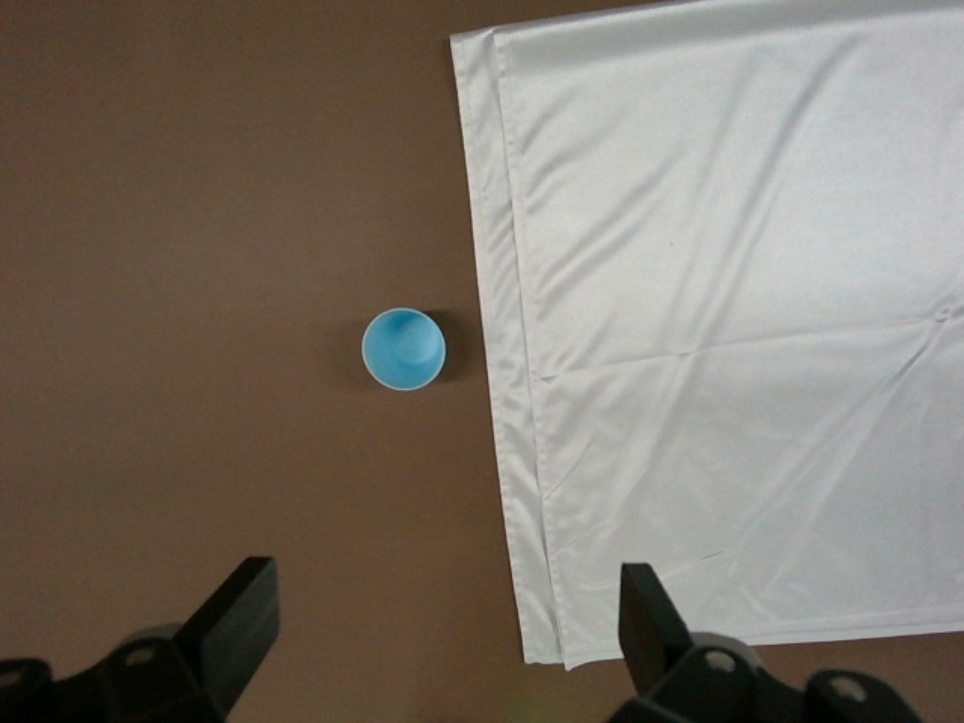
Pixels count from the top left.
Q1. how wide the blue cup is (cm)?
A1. 8.2 centimeters

